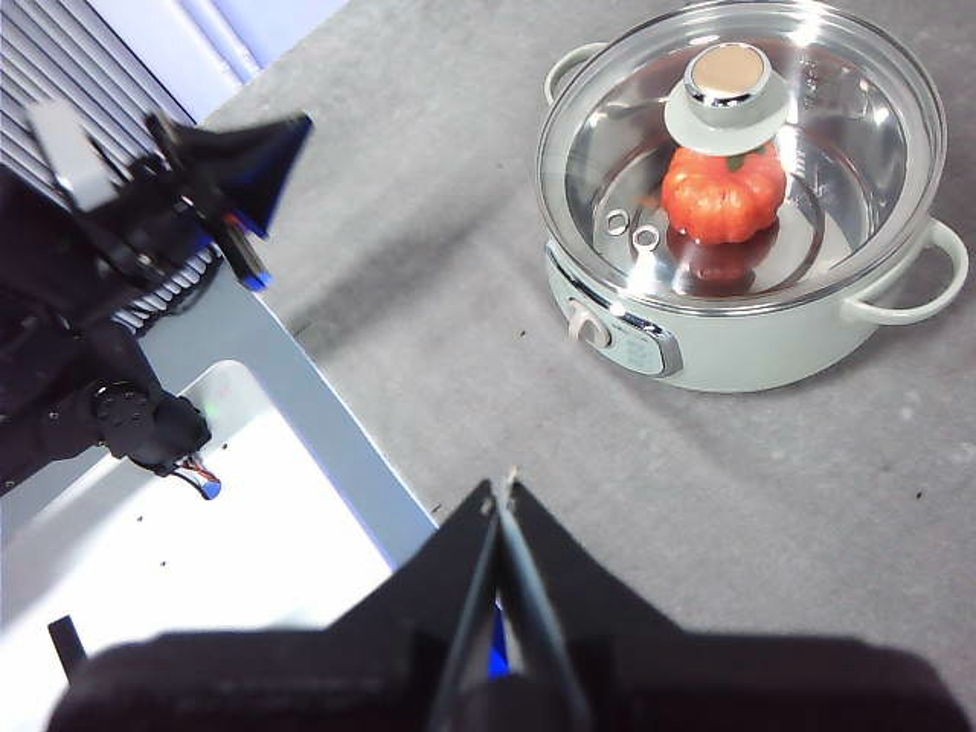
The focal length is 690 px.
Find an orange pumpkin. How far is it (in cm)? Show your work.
Pixel: (717, 199)
Opposite edges: (662, 198), (784, 192)
Size in the image = √((784 − 662)² + (198 − 192)²) = 122 px
Actual size ≈ 7.9 cm
Depth = focal length × actual size / size in the image = 690 × 7.9 / 122 = 44.7 cm
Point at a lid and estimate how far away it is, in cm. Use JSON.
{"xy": [821, 118], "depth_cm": 46.8}
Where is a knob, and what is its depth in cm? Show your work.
Pixel: (581, 316)
Opposite edges: (570, 312), (605, 347)
Size in the image = √((605 − 570)² + (347 − 312)²) = 49 px
Actual size ≈ 3.4 cm
Depth = focal length × actual size / size in the image = 690 × 3.4 / 49 = 47.9 cm
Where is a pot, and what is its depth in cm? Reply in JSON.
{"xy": [757, 313], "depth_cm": 38.3}
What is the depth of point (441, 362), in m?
0.578
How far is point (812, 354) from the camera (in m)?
0.433
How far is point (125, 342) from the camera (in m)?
0.475
